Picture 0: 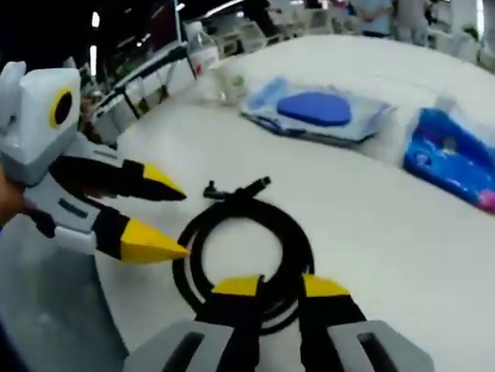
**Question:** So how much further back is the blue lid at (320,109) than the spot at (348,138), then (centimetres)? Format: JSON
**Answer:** {"value_cm": 4.9}

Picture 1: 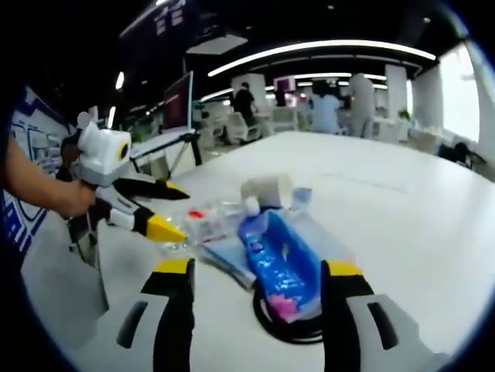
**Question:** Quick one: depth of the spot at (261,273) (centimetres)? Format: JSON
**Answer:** {"value_cm": 17.0}

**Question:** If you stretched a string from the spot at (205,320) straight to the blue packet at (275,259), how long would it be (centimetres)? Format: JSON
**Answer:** {"value_cm": 11.4}

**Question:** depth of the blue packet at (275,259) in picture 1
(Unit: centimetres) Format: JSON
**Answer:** {"value_cm": 18.3}

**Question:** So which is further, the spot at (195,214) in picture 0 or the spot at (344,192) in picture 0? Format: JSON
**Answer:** {"value": "spot at (195,214) in picture 0"}

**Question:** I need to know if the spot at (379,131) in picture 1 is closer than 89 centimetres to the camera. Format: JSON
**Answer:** {"value": false}

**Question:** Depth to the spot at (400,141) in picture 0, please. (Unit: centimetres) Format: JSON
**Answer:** {"value_cm": 17.1}

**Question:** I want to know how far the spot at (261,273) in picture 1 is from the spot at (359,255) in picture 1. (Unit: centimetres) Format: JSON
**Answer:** {"value_cm": 14.4}

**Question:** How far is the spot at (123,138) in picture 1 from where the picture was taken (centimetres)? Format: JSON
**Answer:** {"value_cm": 15.5}

